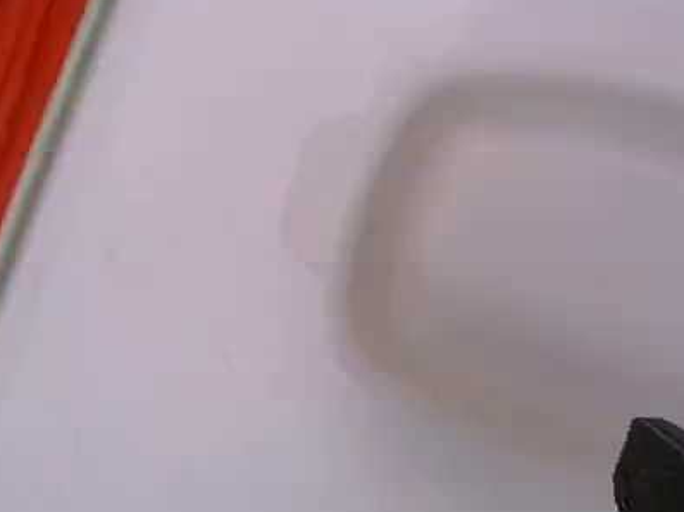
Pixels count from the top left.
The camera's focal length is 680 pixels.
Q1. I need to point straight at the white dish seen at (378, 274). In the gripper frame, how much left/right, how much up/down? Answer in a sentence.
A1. To center the white dish seen at (378, 274) on the tool axis, the gripper moves 3.5cm to the right and 7.7cm down.

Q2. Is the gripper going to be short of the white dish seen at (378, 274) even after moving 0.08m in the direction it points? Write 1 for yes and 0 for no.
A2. 1

